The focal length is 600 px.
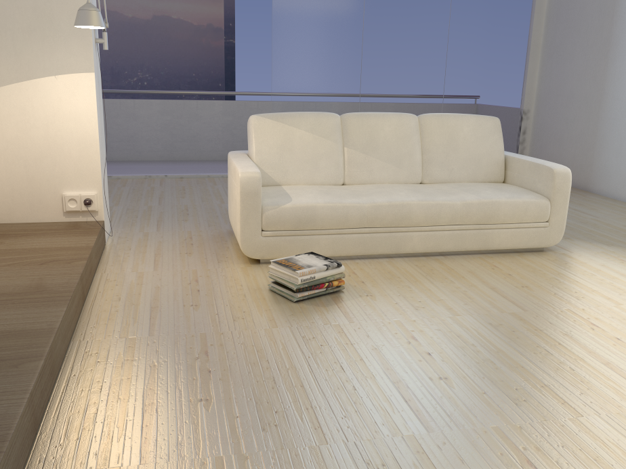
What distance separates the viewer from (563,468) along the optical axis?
5.83 ft

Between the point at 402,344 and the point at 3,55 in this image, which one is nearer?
the point at 402,344

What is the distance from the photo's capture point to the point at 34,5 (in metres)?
3.46

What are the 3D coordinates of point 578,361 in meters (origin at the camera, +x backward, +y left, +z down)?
(-2.46, -1.08, 0.52)

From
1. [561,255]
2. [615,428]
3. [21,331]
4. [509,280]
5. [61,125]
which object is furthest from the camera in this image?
[561,255]

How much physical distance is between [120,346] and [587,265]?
111 inches

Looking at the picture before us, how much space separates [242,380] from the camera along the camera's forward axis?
2.23 metres

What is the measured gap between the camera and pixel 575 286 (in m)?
3.36

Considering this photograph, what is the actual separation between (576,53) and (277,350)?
17.9ft

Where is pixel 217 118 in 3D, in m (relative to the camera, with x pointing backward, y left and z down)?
(-7.47, 1.20, -1.44)

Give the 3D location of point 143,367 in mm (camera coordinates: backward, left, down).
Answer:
(-2300, 652, 512)

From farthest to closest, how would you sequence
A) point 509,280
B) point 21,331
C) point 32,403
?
point 509,280 > point 21,331 > point 32,403

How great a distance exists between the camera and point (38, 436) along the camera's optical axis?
1.84 m

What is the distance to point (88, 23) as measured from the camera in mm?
2949

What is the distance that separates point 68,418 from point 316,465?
0.84 meters

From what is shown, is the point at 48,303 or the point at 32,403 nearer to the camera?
the point at 32,403

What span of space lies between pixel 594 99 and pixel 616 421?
16.2 ft

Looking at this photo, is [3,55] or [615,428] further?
[3,55]

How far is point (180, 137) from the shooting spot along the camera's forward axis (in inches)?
292

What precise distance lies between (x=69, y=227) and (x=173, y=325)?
4.60 feet

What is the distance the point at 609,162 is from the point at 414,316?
4.09 m

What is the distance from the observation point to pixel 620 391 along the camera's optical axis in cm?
223

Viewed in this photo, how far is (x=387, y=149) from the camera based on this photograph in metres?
4.19
